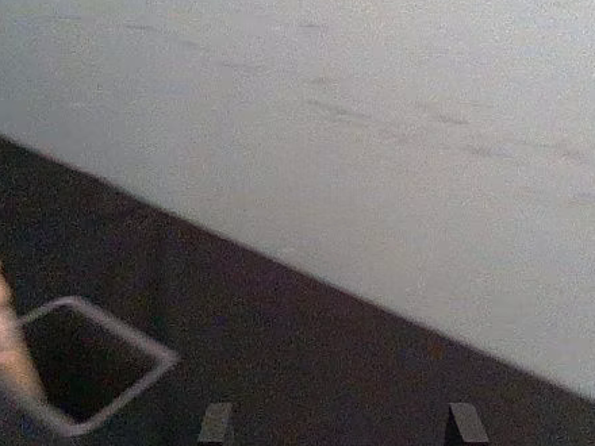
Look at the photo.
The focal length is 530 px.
far object the point at (100, 127) vs the point at (240, 108): the point at (100, 127)
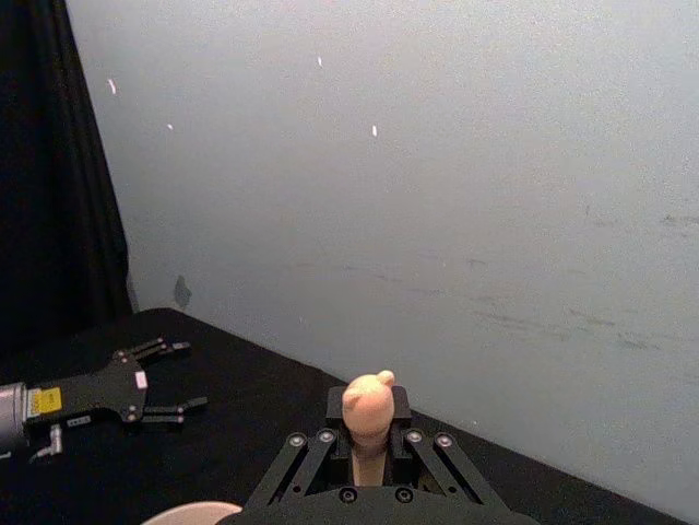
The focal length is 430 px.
far object the point at (513, 103) vs the point at (187, 137): the point at (187, 137)
